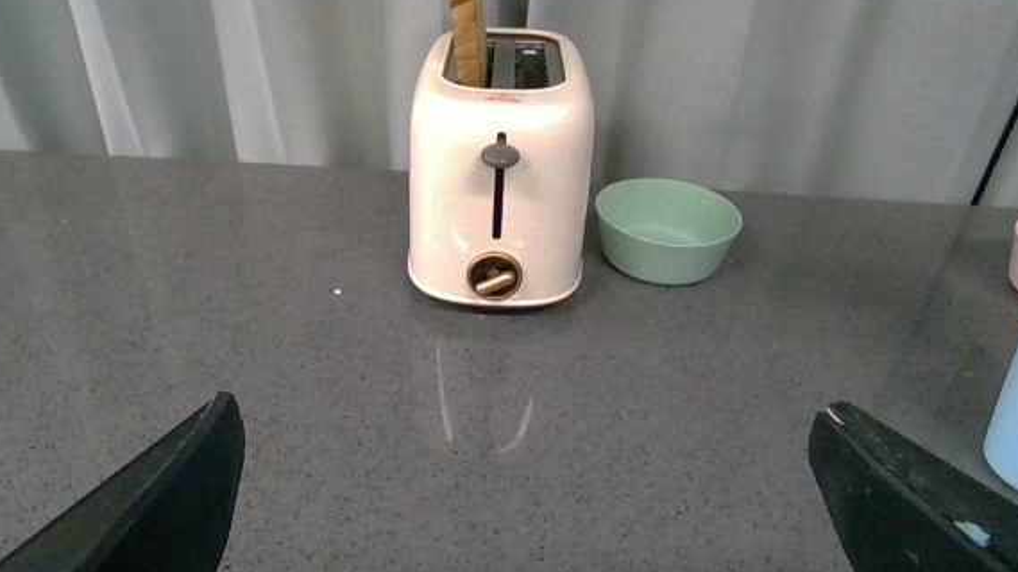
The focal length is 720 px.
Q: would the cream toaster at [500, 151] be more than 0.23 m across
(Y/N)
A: N
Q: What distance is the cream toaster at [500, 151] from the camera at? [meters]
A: ~0.448 m
